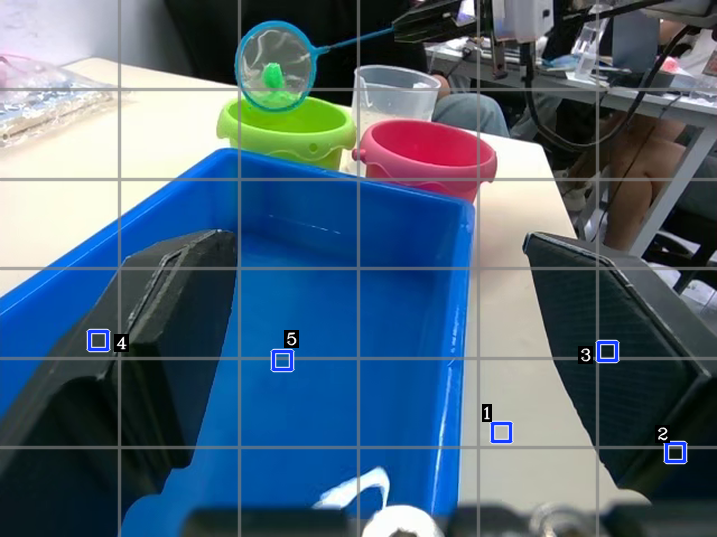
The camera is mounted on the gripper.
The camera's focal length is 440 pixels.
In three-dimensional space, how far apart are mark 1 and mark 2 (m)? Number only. 0.194
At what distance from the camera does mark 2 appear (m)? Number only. 0.060
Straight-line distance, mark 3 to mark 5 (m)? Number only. 0.206
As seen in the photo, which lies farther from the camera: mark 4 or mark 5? mark 5
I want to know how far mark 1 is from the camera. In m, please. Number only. 0.240
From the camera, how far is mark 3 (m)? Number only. 0.070
